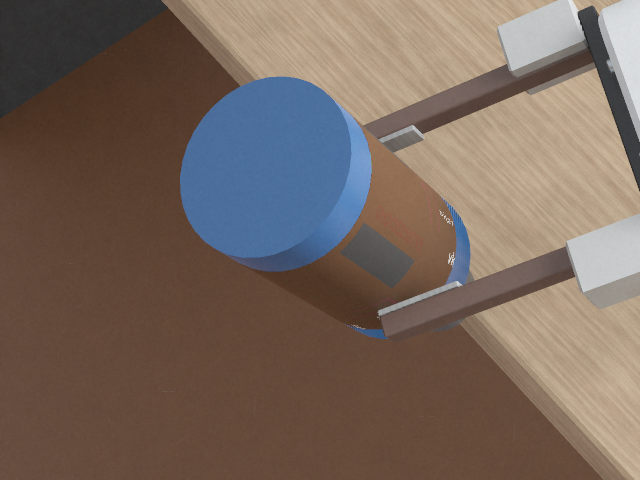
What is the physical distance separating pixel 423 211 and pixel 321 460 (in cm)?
118.2

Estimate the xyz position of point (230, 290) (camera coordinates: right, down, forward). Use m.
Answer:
(-0.108, 0.061, 1.701)

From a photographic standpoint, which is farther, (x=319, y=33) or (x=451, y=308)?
(x=319, y=33)

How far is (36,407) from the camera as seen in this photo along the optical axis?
163.8cm

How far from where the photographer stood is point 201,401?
5.385 ft

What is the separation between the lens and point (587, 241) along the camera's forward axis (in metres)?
0.439

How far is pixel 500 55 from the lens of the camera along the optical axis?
760 millimetres

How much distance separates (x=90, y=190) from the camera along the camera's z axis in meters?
1.758

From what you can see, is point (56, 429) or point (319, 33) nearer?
point (319, 33)

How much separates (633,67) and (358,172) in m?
0.097

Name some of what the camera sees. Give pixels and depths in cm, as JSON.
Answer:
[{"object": "bottle", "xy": [318, 204], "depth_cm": 40.8}]

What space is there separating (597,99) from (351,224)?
0.365 m

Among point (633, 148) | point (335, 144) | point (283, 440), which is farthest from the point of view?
point (283, 440)

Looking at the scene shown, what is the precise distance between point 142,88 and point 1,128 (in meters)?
0.186

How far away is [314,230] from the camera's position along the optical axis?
16.00 inches

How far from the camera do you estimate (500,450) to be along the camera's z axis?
63.63 inches

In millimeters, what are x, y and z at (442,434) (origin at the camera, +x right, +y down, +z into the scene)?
(141, 224, 1624)

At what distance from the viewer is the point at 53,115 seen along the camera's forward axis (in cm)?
180.4
